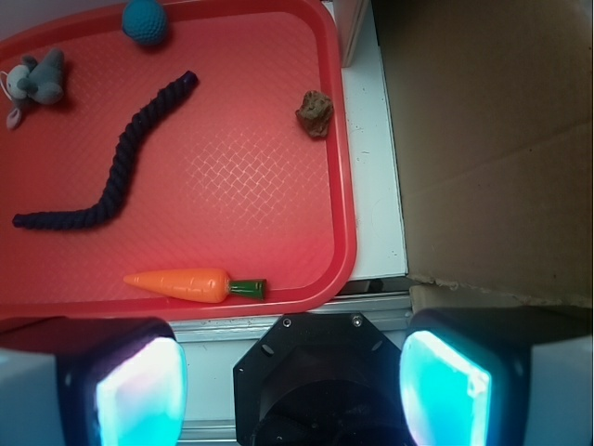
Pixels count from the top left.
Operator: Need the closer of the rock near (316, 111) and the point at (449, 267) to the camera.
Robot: It looks like the point at (449, 267) is nearer.
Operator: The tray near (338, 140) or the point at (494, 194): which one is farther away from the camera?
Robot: That's the tray near (338, 140).
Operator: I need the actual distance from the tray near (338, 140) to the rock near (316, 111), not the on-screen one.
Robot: Roughly 0.032 meters in a straight line.
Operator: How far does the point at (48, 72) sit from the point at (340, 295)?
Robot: roughly 0.345 meters
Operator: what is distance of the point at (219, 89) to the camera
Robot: Close to 0.286 meters.
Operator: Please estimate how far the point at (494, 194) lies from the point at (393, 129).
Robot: They're about 0.136 meters apart.
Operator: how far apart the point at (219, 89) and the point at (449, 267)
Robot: approx 0.249 meters
